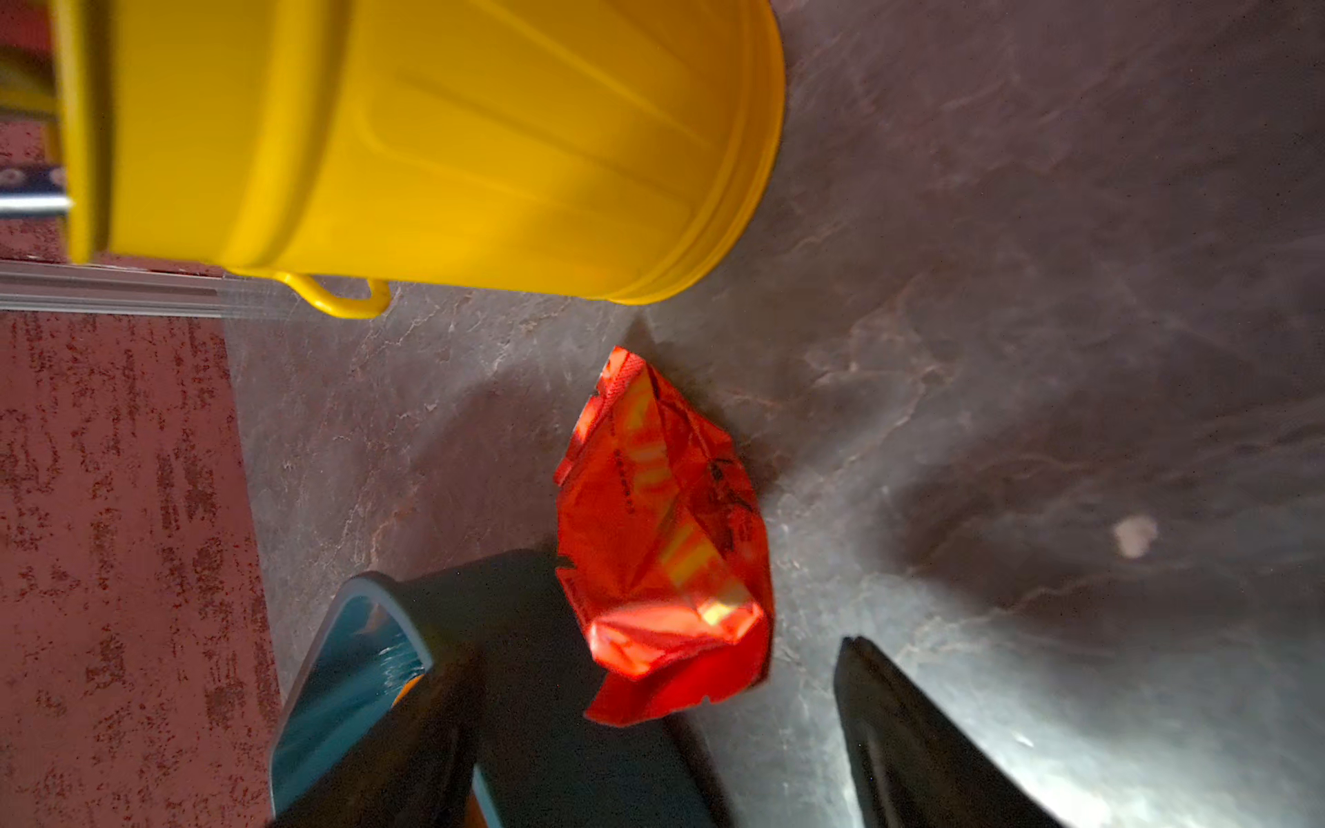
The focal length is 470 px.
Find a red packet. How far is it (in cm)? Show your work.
Location: (660, 524)
Edges: (621, 348), (692, 705)
Apparent span = √((692 - 621)² + (705 - 348)²) = 364 px
Physical span ≈ 9.1 cm
Depth = focal length × physical span / apparent span = 470 × 9.1 / 364 = 11.8 cm
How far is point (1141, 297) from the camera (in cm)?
8.1
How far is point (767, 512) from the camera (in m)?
0.129
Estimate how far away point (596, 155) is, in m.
0.081
